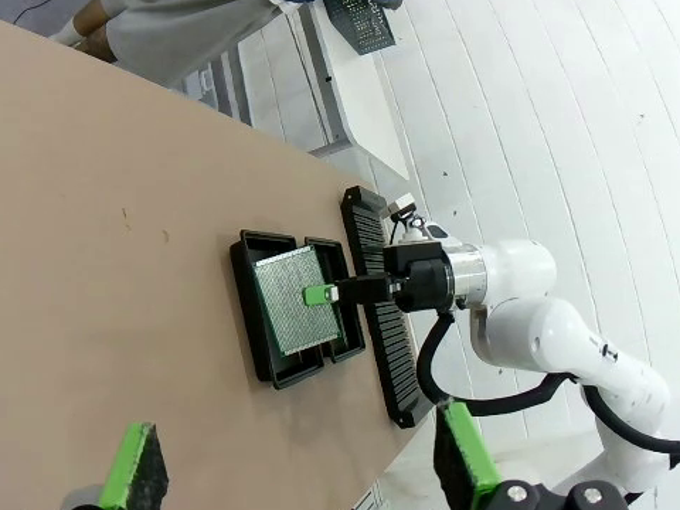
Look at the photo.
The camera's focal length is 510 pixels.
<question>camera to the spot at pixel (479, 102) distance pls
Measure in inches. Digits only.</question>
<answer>81.9</answer>
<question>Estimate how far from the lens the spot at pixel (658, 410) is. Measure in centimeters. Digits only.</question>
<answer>53.1</answer>
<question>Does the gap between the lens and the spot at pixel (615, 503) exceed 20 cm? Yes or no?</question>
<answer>no</answer>
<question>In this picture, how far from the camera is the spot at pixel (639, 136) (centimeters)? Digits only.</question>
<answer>179.0</answer>
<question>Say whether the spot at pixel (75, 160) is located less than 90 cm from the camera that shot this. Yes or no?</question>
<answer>yes</answer>
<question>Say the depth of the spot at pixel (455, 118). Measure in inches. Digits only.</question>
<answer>83.5</answer>
